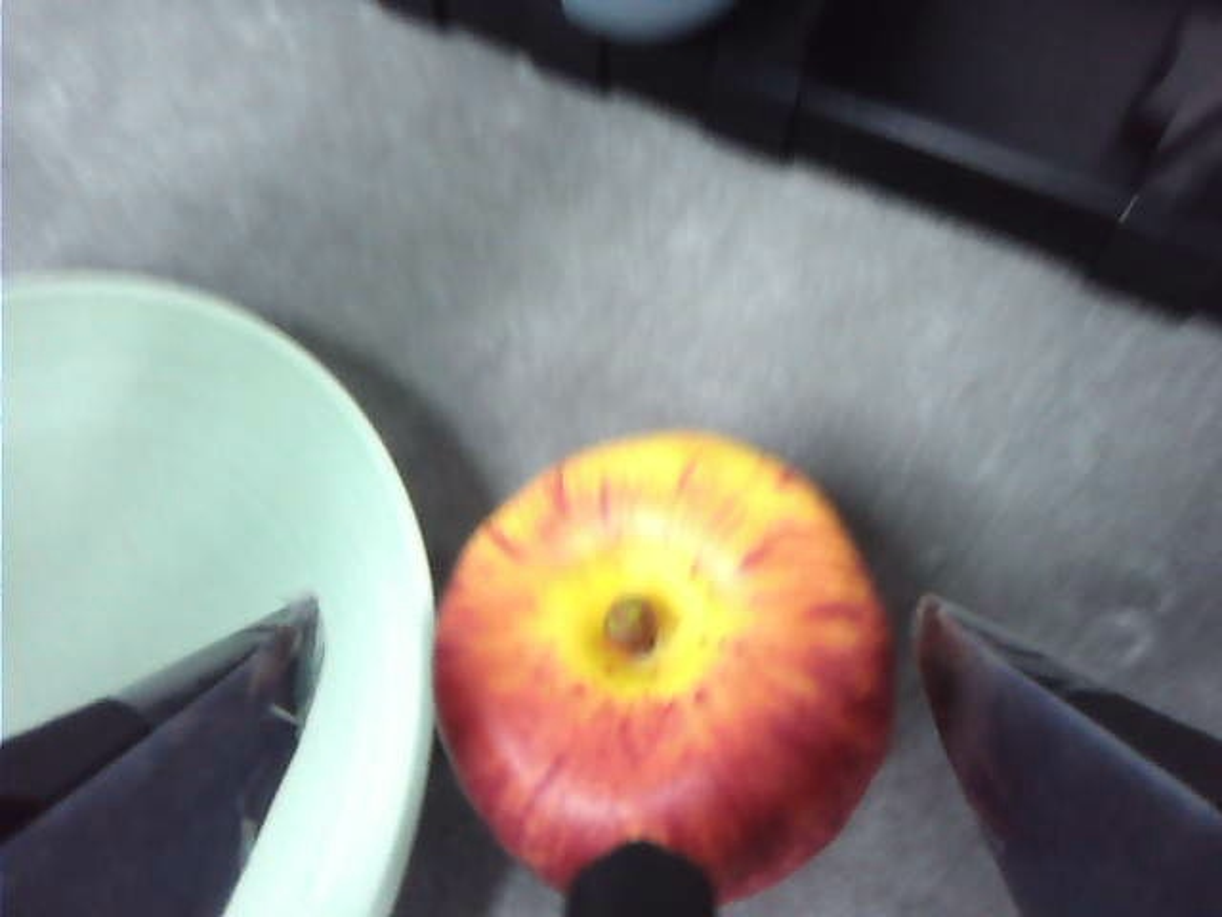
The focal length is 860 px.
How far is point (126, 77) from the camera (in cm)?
25.8
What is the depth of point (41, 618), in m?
0.193
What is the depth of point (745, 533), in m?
0.116
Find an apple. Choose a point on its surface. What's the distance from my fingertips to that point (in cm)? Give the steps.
Where the fingertips would meet: at (625, 622), depth ~ 13.4 cm
Apple: at (659, 660), depth ~ 11.4 cm
Forward = object depth - fingertip depth = 11.4 - 13.4 = -2.0 cm
Right of the fingertips ~ 0.5 cm
Down from the fingertips ~ 0.1 cm
Total distance = sqrt(forward**2 + right**2 + down**2) = sqrt((-2.0)**2 + 0.5**2 + 0.1**2) = 2.1 cm
